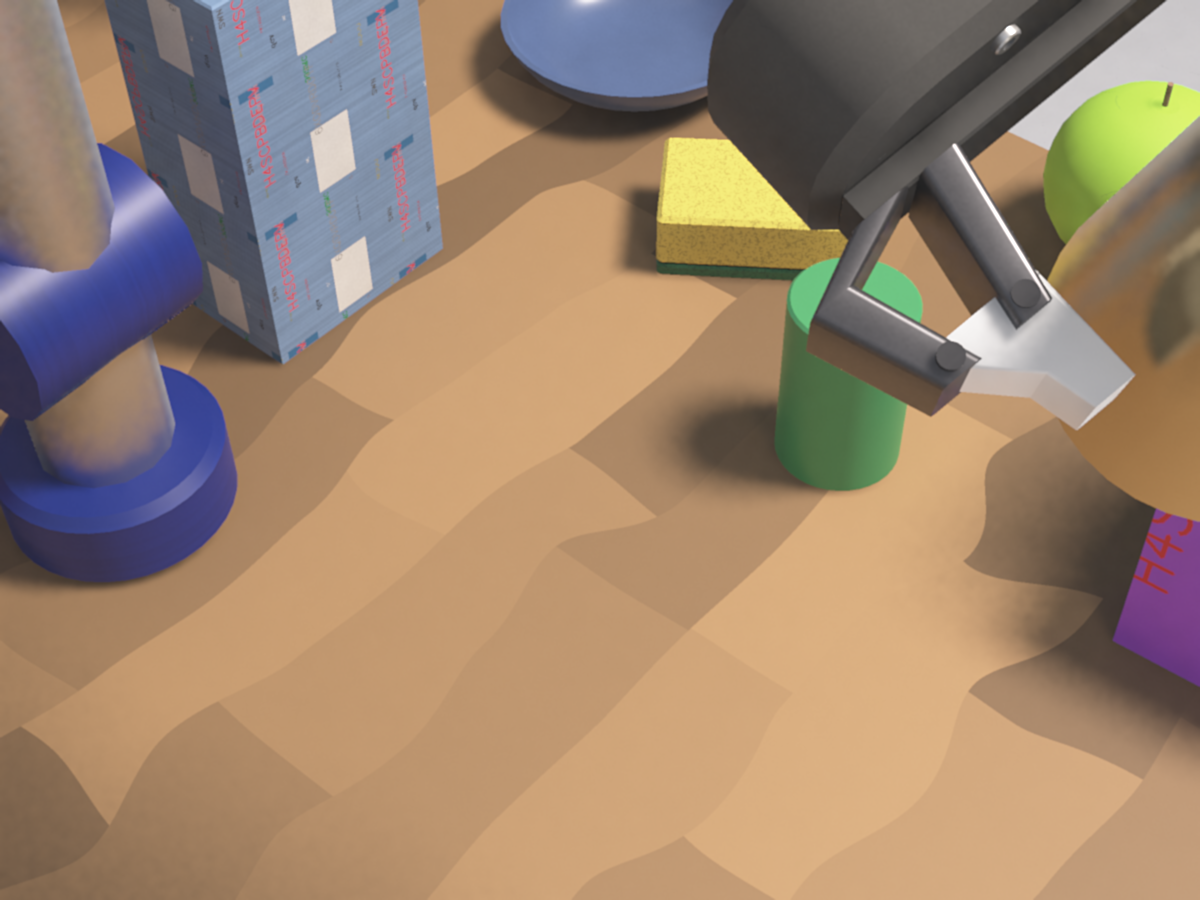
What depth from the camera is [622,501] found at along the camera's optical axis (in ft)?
2.20

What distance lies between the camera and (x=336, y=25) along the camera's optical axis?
2.132ft

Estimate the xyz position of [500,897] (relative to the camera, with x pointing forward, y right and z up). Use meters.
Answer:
(0.562, -0.031, -0.140)

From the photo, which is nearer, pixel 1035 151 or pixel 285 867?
pixel 285 867

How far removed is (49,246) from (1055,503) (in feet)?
1.20

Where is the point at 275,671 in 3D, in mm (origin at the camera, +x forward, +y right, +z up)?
(622, -112, -76)

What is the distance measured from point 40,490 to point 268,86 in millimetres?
163

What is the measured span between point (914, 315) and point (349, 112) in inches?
8.86

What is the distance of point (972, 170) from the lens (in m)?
0.28

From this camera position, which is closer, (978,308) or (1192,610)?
(978,308)

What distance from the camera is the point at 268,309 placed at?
70.2cm

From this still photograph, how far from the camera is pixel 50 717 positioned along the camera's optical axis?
0.61 meters

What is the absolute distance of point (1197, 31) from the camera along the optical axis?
2439 millimetres

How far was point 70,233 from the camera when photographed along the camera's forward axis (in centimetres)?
55.6

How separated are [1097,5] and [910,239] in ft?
1.60

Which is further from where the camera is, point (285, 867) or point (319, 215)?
point (319, 215)

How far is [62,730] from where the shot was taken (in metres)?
0.61
